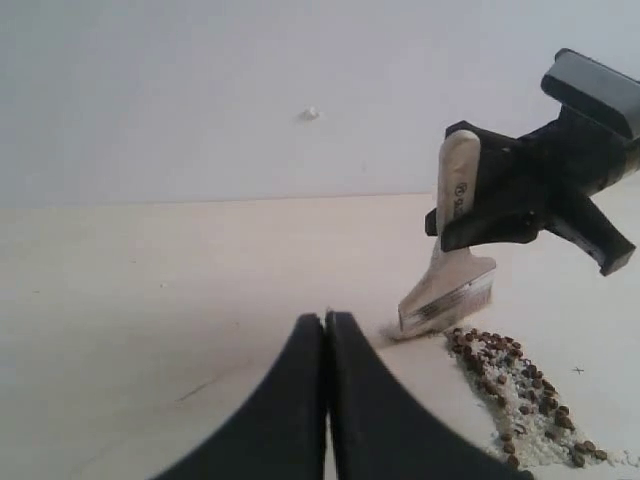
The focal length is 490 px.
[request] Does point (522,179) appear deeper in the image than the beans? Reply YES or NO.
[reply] NO.
